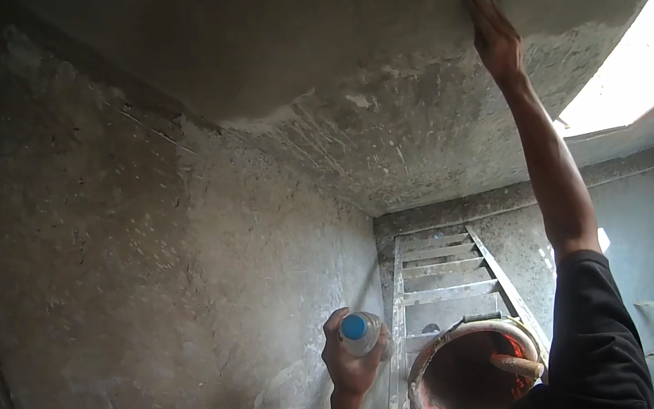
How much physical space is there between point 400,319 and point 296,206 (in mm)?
490

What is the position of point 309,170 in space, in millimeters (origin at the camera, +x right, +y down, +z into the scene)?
(-62, -119, 991)

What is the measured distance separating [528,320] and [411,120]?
0.631 metres

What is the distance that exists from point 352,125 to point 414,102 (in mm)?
172

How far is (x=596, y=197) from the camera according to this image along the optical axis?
1.774m

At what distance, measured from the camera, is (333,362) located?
1.162 feet

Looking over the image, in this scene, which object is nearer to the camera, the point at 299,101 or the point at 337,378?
the point at 337,378

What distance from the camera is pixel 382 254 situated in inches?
83.22

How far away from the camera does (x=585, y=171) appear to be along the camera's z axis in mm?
1624

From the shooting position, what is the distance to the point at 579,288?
0.599ft

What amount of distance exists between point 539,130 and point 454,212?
1837 millimetres

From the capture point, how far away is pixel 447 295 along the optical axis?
3.048 feet

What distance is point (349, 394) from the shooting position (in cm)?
33.8

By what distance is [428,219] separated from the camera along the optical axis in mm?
2049

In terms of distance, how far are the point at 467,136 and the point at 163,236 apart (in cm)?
91.0

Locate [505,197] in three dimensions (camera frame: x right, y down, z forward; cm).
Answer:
(139.1, -5.2, 189.9)

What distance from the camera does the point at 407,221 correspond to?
2.120 m

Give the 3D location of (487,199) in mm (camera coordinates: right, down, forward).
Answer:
(1256, -33, 1977)

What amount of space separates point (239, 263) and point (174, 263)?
19.4cm
